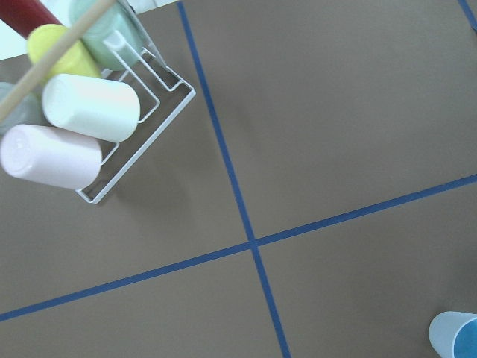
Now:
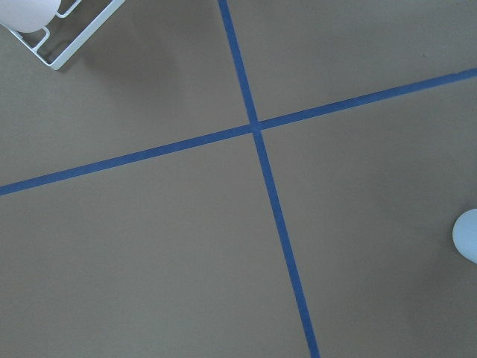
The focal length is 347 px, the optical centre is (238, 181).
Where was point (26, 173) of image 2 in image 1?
[71, 288]
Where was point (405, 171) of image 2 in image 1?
[382, 278]
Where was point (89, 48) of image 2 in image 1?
[120, 186]
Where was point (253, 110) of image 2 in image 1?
[250, 230]
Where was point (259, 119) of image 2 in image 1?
[256, 237]
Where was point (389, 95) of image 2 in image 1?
[363, 213]
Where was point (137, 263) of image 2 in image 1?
out of view
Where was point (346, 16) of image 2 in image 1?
[321, 150]
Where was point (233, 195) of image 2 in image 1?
[237, 303]
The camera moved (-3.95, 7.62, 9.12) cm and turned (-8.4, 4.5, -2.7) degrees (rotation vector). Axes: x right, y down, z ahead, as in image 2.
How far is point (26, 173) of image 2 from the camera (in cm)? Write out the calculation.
Same point in image 1: (71, 288)
Lens distortion: small
With the camera's turn undone = (71, 288) rotated by (8.4, -4.5, 2.7) degrees = (38, 229)
Disparity in y = 229 - 173 = 56 px
Pixels from centre = 229 - 181 = 48 px
Depth = (focal length × move down - pixels from centre × move ahead) / disparity = (347 × 7.62 - 48 × 9.12) / 56 = (2644.14 - 437.76) / 56 = 2206.38 / 56 = 39.4 cm
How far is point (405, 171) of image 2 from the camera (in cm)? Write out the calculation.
Same point in image 1: (382, 278)
Lens distortion: small
With the camera's turn undone = (382, 278) rotated by (8.4, -4.5, 2.7) degrees = (344, 229)
Disparity in x = 344 - 405 = -61 px
Pixels from centre = 344 - 238 = 106 px
Depth = (focal length × move right - pixels from centre × move ahead) / disparity = (347 × (-3.95) - 106 × 9.12) / (-61) = (-1370.65 - 966.72) / (-61) = -2337.37 / (-61) = 38.3 cm
